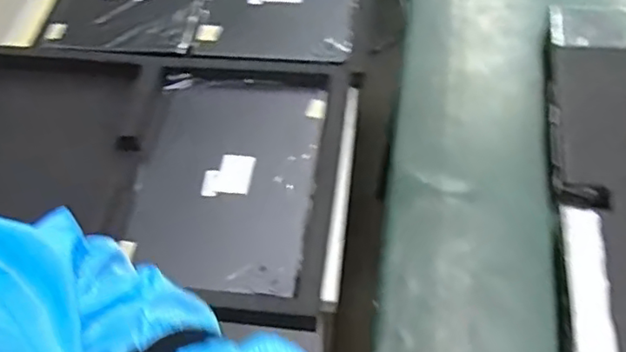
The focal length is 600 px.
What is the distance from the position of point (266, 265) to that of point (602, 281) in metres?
0.27

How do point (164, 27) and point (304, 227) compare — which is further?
point (164, 27)

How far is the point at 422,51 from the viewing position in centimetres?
53.2

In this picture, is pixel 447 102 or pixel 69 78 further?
pixel 69 78

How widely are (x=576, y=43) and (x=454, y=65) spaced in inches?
3.74

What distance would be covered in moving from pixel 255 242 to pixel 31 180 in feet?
0.76

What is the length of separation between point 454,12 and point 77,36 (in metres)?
0.41

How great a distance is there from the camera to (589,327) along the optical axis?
0.35 meters

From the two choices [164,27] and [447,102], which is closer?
[447,102]

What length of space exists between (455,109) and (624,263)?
17.2cm

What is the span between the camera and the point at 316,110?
635mm

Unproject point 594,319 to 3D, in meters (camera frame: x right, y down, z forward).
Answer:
(0.167, 0.086, 0.358)

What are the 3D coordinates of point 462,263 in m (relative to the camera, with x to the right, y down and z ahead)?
(0.100, 0.060, 0.407)

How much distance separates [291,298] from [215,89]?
0.868 feet

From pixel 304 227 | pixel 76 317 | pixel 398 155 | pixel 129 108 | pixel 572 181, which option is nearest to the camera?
pixel 76 317

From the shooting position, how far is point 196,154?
0.60 m

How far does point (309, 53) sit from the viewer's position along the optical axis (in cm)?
65.7

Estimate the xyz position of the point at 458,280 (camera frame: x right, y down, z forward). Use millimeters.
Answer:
(97, 70, 400)

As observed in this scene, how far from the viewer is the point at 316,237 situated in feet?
1.83

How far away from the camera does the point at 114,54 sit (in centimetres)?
66.5

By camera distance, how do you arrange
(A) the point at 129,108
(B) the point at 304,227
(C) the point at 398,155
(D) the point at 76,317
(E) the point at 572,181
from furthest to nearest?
(A) the point at 129,108 → (B) the point at 304,227 → (C) the point at 398,155 → (E) the point at 572,181 → (D) the point at 76,317

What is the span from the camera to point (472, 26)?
544 millimetres

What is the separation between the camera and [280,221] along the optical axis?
562 mm
